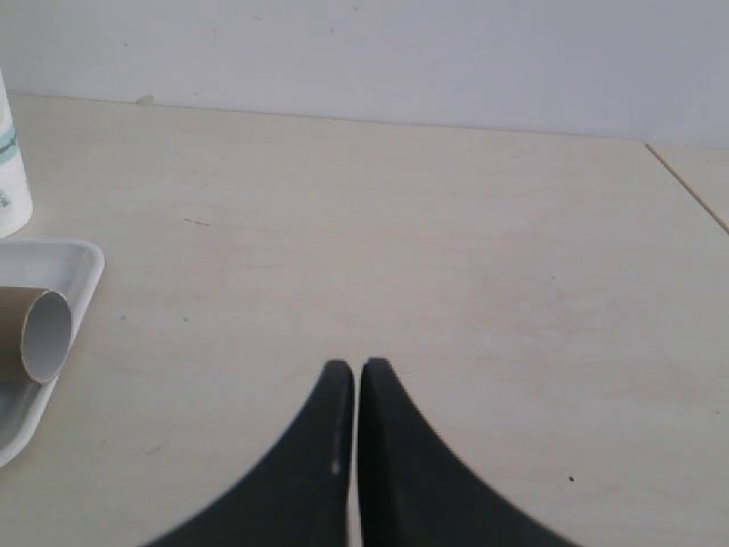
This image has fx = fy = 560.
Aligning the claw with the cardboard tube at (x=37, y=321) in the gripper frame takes 17.6 cm left and 7.3 cm down.
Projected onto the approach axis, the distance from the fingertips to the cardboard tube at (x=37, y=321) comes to 17.9 cm.
